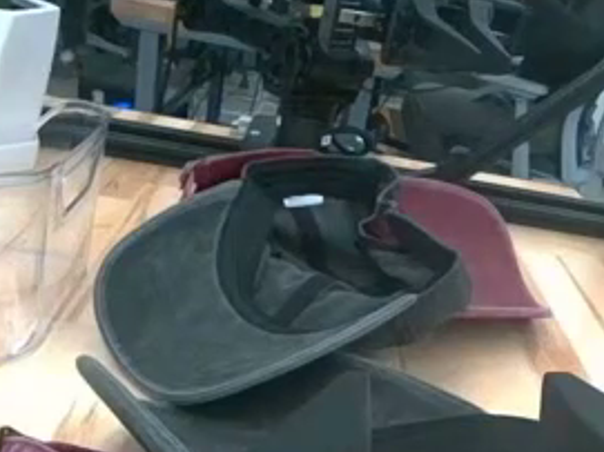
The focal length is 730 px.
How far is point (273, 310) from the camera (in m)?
0.46
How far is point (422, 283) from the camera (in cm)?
48.5
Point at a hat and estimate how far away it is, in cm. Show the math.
Pixel: (284, 268)
Edges: (98, 323), (418, 226)
Apparent span = √((418 − 98)² + (323 − 226)²) = 334 px
Real span ≈ 20.9 cm
Depth = focal length × real span ÷ apparent span = 730 × 20.9 ÷ 334 = 45.7 cm
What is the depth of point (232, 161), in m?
0.56
